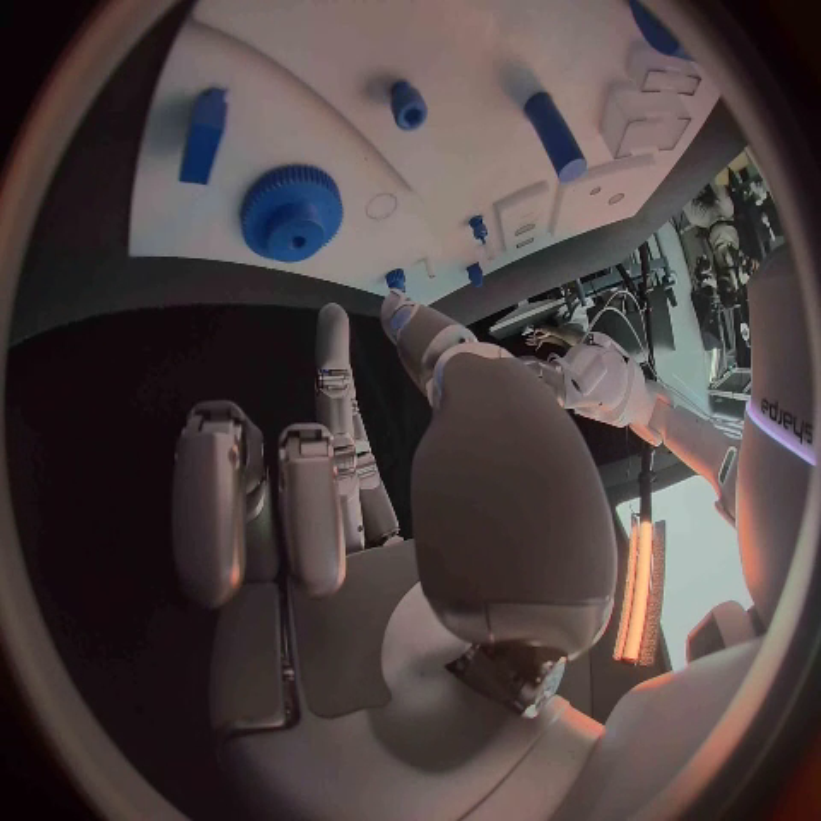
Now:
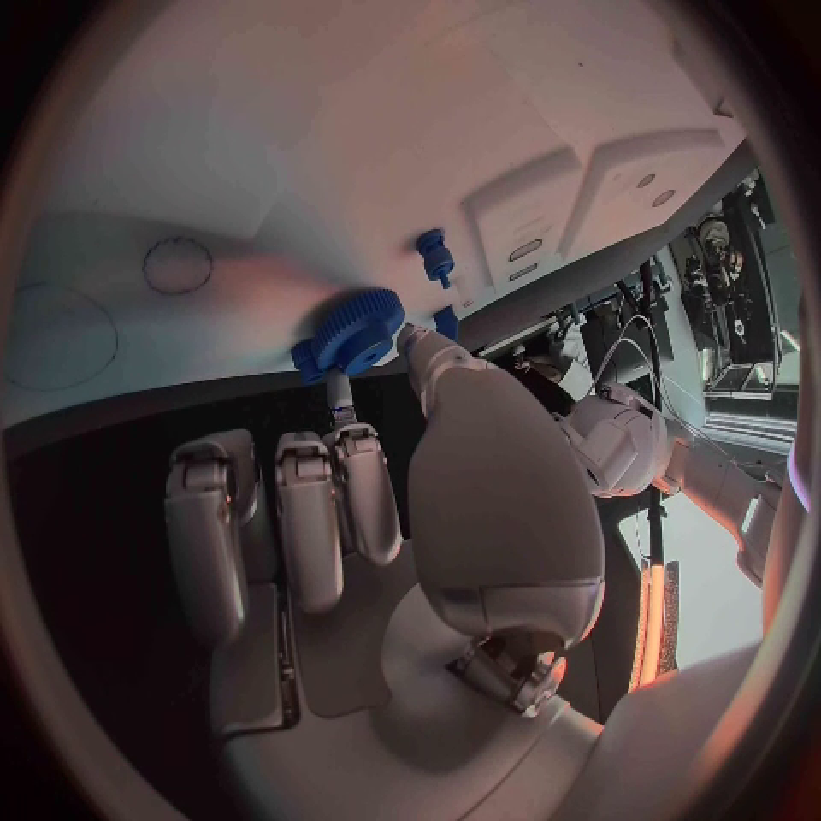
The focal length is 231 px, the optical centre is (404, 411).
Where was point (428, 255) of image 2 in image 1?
[475, 228]
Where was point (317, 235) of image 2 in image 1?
[433, 209]
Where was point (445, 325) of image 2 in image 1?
[473, 277]
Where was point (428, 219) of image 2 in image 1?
[477, 210]
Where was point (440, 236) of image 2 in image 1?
[481, 219]
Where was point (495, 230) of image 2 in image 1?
[508, 217]
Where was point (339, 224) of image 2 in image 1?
[443, 207]
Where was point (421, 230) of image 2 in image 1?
[473, 214]
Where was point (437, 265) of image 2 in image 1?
[479, 232]
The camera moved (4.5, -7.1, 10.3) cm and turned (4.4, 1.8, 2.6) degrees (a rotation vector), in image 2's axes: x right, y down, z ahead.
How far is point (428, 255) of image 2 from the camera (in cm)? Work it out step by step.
Same point in image 1: (475, 228)
Lens distortion: too large to triangulate
Estimated depth ≈ 9.9 cm
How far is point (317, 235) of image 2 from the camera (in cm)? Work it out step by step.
Same point in image 1: (433, 209)
Lens distortion: too large to triangulate
Estimated depth ≈ 7.2 cm
